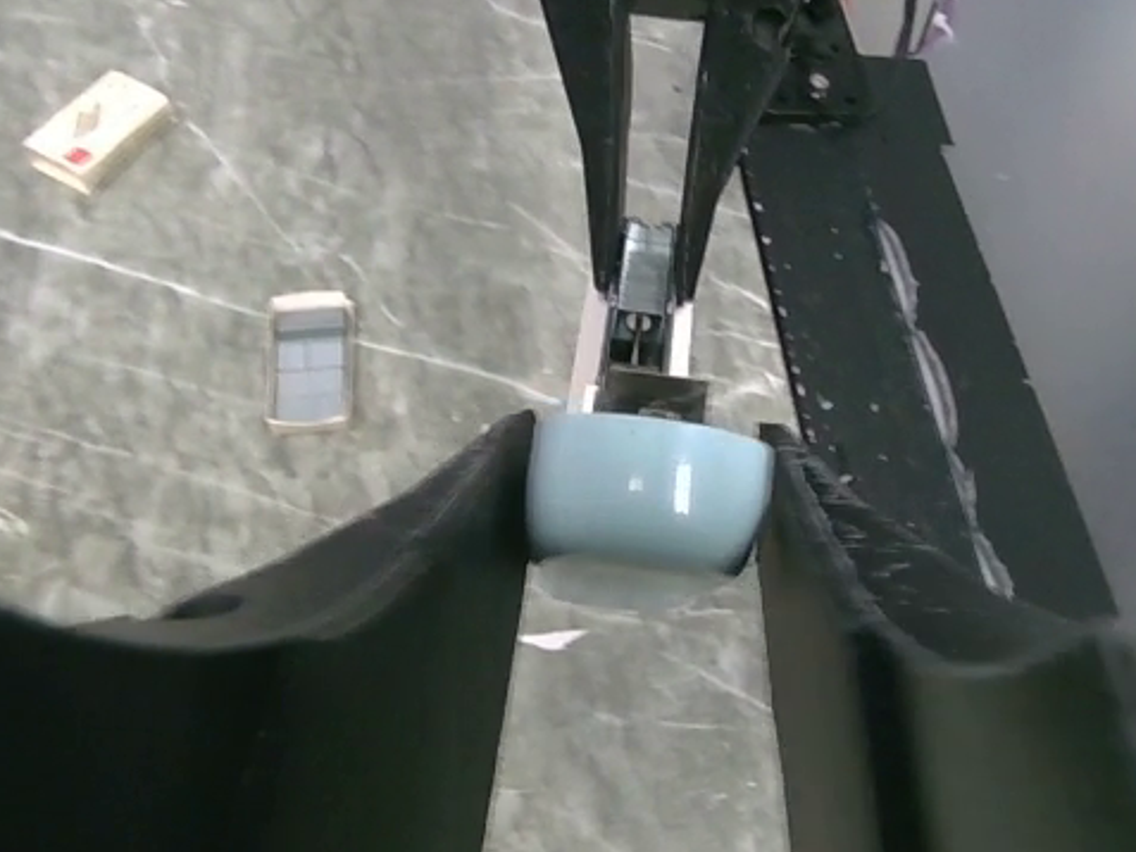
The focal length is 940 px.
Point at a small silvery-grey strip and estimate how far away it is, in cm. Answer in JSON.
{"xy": [313, 355], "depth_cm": 38.0}
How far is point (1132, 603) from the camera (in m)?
0.393
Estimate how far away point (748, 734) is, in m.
0.343
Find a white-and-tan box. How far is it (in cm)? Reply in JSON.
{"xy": [94, 134], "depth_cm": 40.6}
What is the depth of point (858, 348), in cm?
43.5
